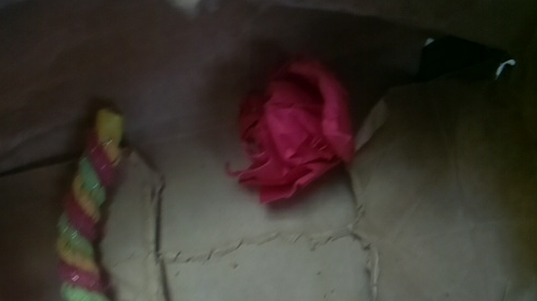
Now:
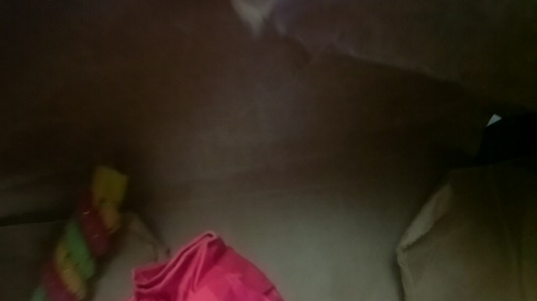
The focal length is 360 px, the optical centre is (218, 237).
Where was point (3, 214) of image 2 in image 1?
[26, 161]
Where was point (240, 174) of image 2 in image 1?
[216, 109]
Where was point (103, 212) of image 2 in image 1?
[106, 148]
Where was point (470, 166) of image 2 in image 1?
[411, 83]
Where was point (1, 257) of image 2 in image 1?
[29, 196]
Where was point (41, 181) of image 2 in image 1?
[54, 129]
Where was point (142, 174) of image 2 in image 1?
[135, 116]
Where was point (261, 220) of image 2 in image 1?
[237, 145]
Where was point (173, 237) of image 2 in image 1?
[165, 166]
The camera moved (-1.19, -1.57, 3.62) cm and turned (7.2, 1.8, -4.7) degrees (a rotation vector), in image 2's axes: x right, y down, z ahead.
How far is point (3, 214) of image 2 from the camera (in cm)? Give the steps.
Match in image 1: (26, 161)
Lens distortion: too large to triangulate
Estimated depth: about 15.5 cm
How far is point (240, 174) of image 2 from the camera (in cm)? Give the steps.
Match in image 1: (216, 109)
Lens distortion: small
With the camera's turn undone = (216, 109) rotated by (-7.2, -1.8, 4.7) degrees = (213, 158)
Parallax in x = 213 - 240 = -27 px
Pixels from centre = 213 - 218 = -5 px
Depth = (focal length * move right - pixels from centre * move ahead) / parallax = (360 * (-1.19) - (-5) * 3.62) / (-27) = (-428.4 - (-18.1)) / (-27) = -410.3 / (-27) = 15.2 cm
